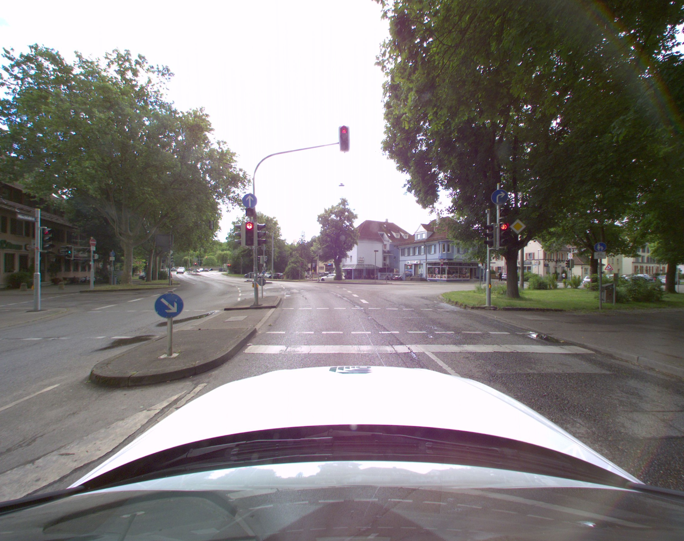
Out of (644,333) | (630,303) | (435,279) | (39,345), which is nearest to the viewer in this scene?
(39,345)

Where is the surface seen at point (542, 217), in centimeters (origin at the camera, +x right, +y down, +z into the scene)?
(934, -241, 1222)

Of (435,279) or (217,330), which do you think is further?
(435,279)

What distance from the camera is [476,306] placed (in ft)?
34.2

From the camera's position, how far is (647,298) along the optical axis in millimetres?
14301

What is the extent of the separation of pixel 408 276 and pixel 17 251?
166 feet

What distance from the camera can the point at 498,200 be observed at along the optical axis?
32.6 ft

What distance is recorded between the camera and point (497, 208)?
1277 centimetres

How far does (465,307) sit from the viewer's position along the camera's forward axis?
10856 millimetres

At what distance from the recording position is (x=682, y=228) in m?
16.1

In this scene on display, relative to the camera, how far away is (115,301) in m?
14.2

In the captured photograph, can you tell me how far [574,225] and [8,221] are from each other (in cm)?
4681

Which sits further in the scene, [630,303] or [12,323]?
[630,303]

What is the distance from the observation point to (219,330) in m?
5.96

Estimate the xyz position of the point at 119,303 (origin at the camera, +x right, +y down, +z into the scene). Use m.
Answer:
(-11.74, 1.76, 13.24)

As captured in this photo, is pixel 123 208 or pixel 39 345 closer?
pixel 39 345

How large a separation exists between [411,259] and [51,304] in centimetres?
4743

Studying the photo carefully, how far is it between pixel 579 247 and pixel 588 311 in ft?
61.8

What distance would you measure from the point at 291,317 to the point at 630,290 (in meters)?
18.2

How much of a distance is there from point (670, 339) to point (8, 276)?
3849 centimetres

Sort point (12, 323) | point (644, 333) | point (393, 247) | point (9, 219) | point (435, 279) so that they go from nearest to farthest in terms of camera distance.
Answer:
point (644, 333) < point (12, 323) < point (9, 219) < point (435, 279) < point (393, 247)

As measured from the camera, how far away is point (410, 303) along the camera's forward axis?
40.5 ft

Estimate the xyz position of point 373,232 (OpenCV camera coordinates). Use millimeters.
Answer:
(6201, -8645, 60651)
